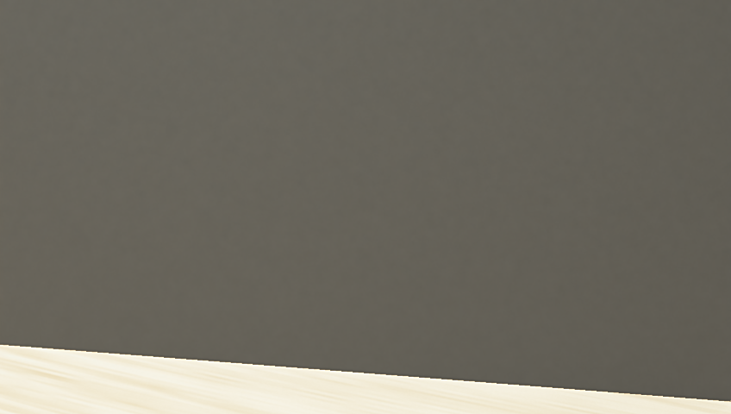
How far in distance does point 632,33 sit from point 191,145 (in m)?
0.187

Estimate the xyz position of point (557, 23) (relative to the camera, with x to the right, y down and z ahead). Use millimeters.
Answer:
(72, -68, 309)

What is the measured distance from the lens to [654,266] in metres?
0.341

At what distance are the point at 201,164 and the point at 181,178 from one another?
0.013 meters

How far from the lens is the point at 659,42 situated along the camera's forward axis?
0.305 m

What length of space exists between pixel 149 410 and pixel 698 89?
269 millimetres

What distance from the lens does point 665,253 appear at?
0.338 m

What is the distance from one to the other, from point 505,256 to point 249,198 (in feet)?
0.376

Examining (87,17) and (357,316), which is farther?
(357,316)

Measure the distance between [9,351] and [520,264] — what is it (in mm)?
265

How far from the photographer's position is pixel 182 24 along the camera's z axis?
339mm

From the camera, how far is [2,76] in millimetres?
366

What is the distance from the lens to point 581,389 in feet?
1.223

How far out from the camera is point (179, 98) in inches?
13.91

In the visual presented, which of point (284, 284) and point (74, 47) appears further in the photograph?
point (284, 284)

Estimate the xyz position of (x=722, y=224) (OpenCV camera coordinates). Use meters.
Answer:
(0.142, 0.007, 0.328)

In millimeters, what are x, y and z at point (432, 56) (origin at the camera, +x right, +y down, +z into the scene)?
(26, -59, 324)

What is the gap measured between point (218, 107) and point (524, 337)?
16.7cm

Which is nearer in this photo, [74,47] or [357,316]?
[74,47]

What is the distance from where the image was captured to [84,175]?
379 mm

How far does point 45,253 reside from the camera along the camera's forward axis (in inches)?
15.83
